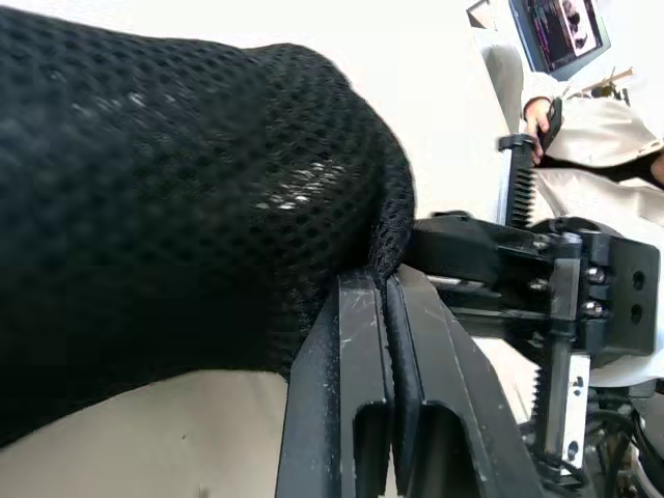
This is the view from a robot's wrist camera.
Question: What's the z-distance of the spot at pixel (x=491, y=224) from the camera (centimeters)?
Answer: 12.8 cm

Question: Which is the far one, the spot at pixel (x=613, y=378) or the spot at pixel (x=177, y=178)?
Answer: the spot at pixel (x=613, y=378)

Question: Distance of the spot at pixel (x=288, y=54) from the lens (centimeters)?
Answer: 9.6 cm

